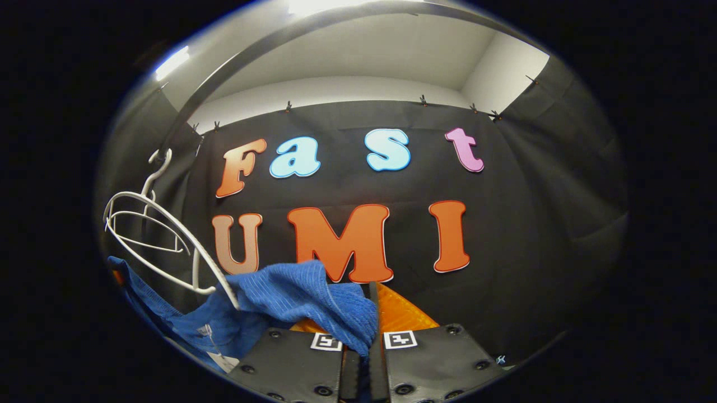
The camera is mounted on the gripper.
[INFO] the point at column 280, row 163 distance from viewpoint (m): 0.737
[INFO] the point at column 373, row 248 distance from viewpoint (m): 0.605
[INFO] the point at column 485, row 155 distance from viewpoint (m): 0.743
[INFO] the point at column 338, row 173 distance from viewpoint (m): 0.712
[INFO] the point at column 428, row 78 distance from viewpoint (m): 1.677
[INFO] the point at column 425, row 92 distance from viewpoint (m): 1.664
[INFO] the point at column 373, row 248 to the point at column 280, row 163 dist (m): 0.577
